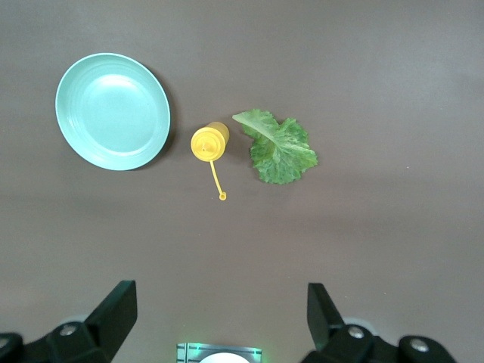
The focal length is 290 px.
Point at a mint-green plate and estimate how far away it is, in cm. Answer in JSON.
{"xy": [111, 103], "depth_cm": 52.1}
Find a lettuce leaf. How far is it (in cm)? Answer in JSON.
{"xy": [281, 154], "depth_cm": 53.0}
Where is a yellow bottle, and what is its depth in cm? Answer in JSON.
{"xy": [209, 140], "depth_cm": 39.1}
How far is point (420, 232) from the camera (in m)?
0.589
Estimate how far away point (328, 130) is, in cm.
53.6
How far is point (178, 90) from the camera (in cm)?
51.8
